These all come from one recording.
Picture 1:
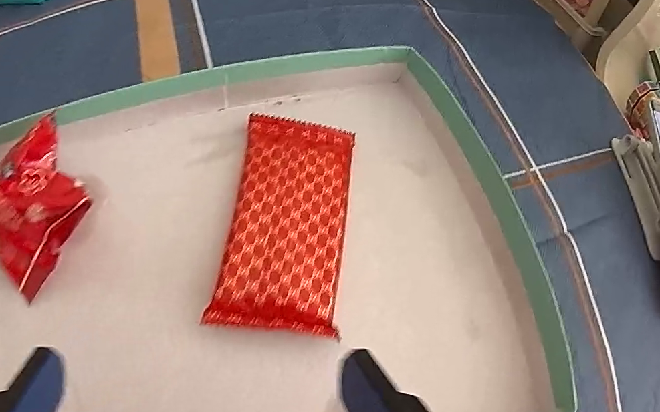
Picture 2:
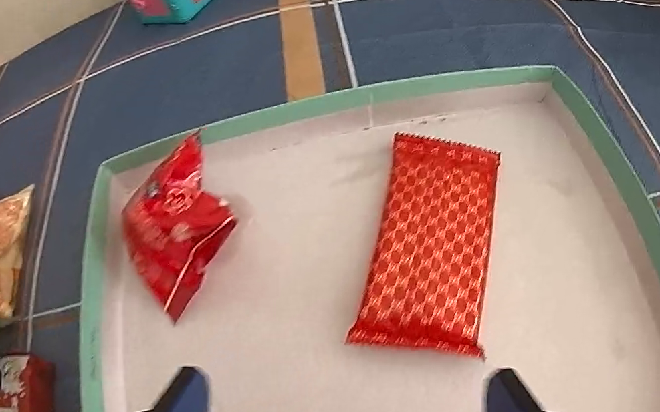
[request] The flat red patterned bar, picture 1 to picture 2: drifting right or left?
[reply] Right.
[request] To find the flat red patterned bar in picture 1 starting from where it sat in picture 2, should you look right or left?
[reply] Left.
